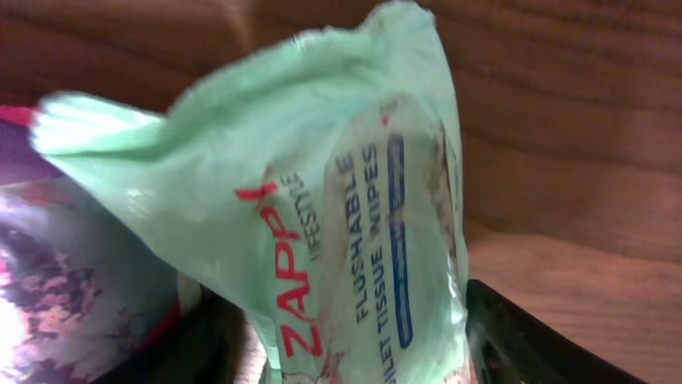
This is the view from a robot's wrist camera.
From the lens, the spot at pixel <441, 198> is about 78 mm away.
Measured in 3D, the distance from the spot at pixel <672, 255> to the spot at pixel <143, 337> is 157 mm.
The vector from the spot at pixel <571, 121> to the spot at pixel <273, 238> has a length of 90 mm.
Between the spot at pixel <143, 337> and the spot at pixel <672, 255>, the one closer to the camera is the spot at pixel <143, 337>.
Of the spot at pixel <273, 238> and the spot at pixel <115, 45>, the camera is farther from the spot at pixel <115, 45>.
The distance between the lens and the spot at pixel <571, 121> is 98 mm.
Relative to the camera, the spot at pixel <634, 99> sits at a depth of 97 mm.
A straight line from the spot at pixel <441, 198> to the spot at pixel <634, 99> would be 69 mm long.
